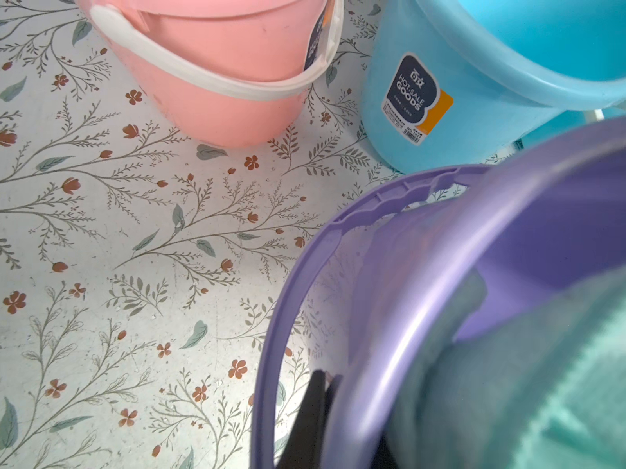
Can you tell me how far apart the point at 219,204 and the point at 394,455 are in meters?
0.267

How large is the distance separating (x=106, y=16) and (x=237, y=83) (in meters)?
0.064

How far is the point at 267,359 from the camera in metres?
0.111

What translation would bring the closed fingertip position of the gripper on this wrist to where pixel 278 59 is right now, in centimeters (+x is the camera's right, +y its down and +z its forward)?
(-3.1, -16.5, 9.0)

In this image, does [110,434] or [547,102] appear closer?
[547,102]

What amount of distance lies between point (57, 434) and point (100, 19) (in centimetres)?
28.8

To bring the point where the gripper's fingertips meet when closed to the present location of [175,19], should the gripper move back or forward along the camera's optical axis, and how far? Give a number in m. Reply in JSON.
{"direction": "forward", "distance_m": 0.052}

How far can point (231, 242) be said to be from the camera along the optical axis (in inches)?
11.03

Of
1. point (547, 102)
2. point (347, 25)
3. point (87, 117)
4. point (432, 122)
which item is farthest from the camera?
point (347, 25)

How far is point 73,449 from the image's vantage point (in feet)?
0.755

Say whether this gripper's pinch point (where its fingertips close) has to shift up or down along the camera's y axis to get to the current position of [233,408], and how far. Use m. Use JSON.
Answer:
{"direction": "down", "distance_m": 0.099}

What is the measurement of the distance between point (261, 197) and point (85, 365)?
208 mm

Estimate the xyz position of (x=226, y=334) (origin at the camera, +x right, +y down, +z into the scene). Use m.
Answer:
(-0.081, 0.090, 0.260)

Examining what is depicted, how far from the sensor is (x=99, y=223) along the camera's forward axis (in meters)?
0.271

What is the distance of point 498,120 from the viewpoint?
0.186m

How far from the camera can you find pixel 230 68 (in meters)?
0.180

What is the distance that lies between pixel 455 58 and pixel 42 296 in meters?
0.376

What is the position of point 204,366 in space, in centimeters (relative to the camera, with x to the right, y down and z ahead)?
(-9.9, 11.4, 25.2)

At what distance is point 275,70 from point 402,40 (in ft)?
0.313

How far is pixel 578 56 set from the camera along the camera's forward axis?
0.207m

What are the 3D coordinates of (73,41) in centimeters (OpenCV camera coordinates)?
(-26.1, -19.9, 31.1)

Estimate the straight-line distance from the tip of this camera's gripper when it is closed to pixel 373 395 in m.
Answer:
0.044

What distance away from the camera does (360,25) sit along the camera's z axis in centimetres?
36.7

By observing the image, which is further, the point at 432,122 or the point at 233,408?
the point at 233,408

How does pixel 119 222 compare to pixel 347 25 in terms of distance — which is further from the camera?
pixel 347 25

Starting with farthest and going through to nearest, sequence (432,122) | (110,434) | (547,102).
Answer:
(110,434) → (432,122) → (547,102)

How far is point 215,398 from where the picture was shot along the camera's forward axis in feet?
0.811
